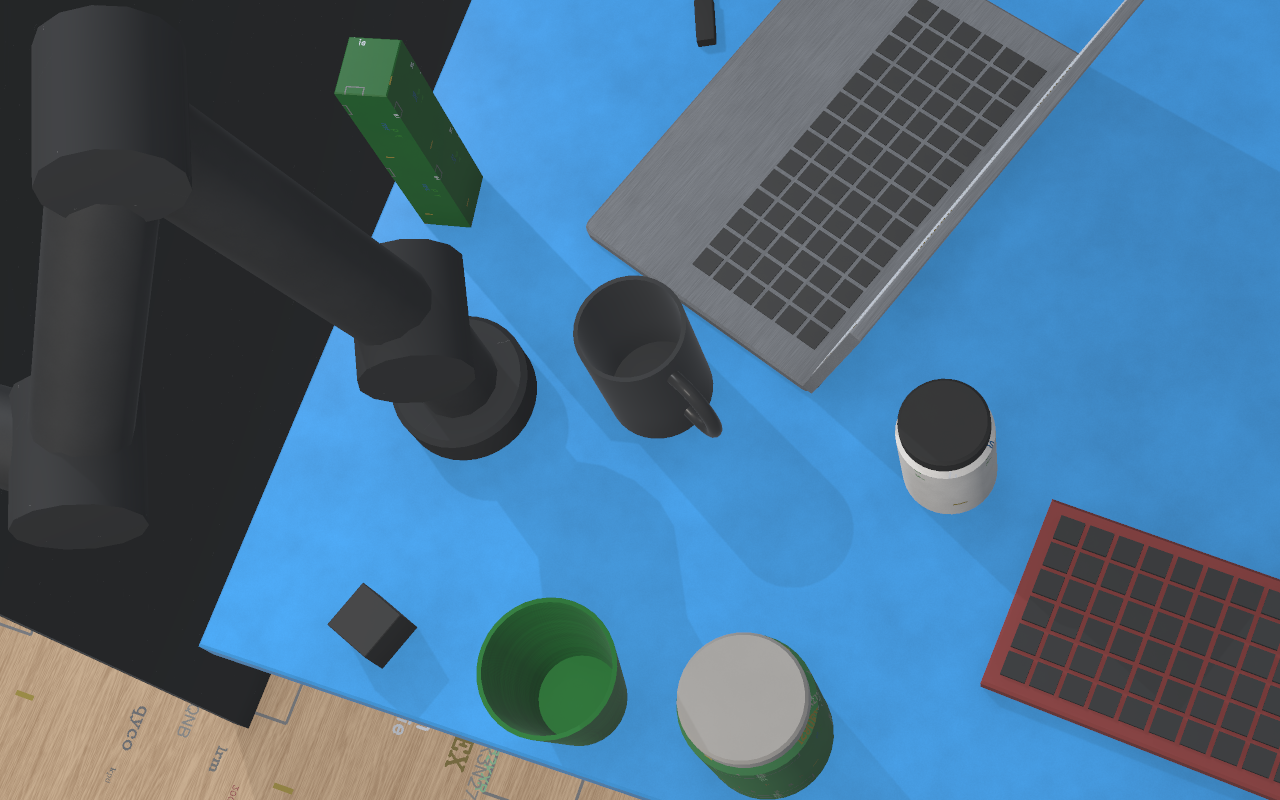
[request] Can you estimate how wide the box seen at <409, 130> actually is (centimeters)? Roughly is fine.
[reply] 5 centimeters
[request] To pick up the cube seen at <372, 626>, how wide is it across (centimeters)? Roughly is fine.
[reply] 5 centimeters
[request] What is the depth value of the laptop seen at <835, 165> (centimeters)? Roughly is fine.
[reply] 128 centimeters
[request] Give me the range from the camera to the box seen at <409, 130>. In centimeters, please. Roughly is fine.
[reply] 120 centimeters
